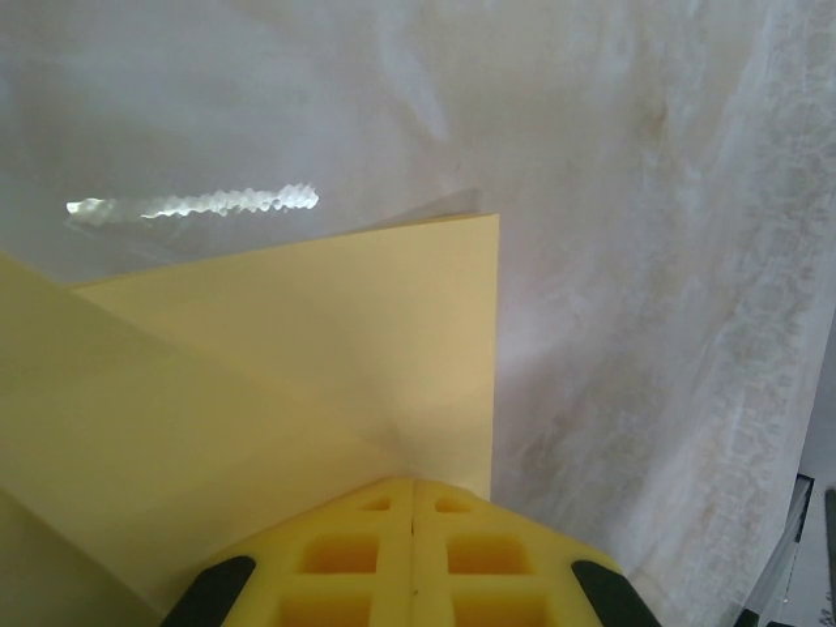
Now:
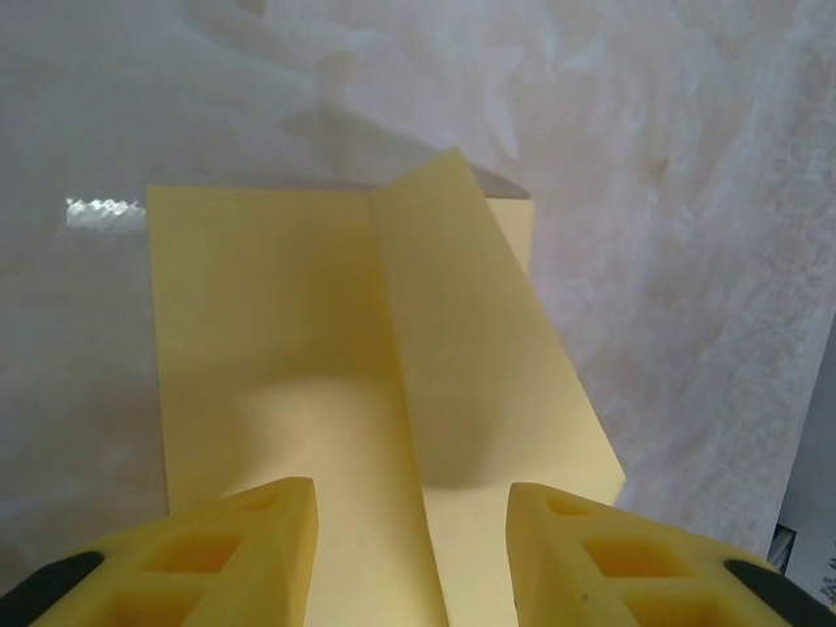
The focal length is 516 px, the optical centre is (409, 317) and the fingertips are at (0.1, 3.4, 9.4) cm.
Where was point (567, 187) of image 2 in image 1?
[533, 168]
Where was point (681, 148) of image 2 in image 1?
[682, 88]
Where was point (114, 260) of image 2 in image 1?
out of view
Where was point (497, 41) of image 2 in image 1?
out of view
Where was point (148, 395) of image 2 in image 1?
out of view
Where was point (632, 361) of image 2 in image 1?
[638, 370]
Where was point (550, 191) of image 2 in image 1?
[508, 176]
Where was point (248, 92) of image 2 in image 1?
out of view
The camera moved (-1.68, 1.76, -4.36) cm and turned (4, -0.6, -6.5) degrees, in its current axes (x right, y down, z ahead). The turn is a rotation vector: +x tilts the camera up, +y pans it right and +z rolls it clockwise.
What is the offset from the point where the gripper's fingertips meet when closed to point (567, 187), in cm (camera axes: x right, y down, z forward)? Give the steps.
In image 1: (533, 168)
Lens distortion: small
Without the rotation = (533, 168) rotated by (-4, 0.6, 6.5) degrees = (550, 221)
Disparity in y = 221 - 187 = 34 px
Pixels from centre = 221 - 317 = -96 px
Depth = (focal length * move down - pixels from centre * move ahead) / disparity = (516 * 1.76 - (-96) * (-4.36)) / 34 = (908.16 - 418.56) / 34 = 489.6 / 34 = 14.4 cm
Right of the camera = (x - centre x) * depth / focal length = (567 - 409) * 14.4 / 516 = 4.4 cm
Down from the camera = (y - centre y) * depth / focal length = (187 - 317) * 14.4 / 516 = -3.6 cm
From the fingertips = (right, down, depth) - fingertips = (4.4, -3.6, 14.4) - (0.1, 3.4, 9.4) = (4.3, -7.0, 5.0) cm
Would closing now pinch that exact spot? no
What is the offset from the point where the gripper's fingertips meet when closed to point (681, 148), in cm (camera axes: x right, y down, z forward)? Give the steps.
In image 1: (682, 88)
Lens distortion: small
Without the rotation = (682, 88) rotated by (-4, 0.6, 6.5) degrees = (704, 160)
Disparity in x = 704 - 681 = 23 px
Pixels from centre = 704 - 409 = 295 px
Depth = (focal length * move right - pixels from centre * move ahead) / disparity = (516 * (-1.68) - 295 * (-4.36)) / 23 = (-866.88 - (-1286.2)) / 23 = 419.32 / 23 = 18.2 cm
Right of the camera = (x - centre x) * depth / focal length = (681 - 409) * 18.2 / 516 = 9.6 cm
Down from the camera = (y - centre y) * depth / focal length = (148 - 317) * 18.2 / 516 = -6.0 cm
From the fingertips = (right, down, depth) - fingertips = (9.6, -6.0, 18.2) - (0.1, 3.4, 9.4) = (9.5, -9.4, 8.8) cm
Would closing now pinch that exact spot? no
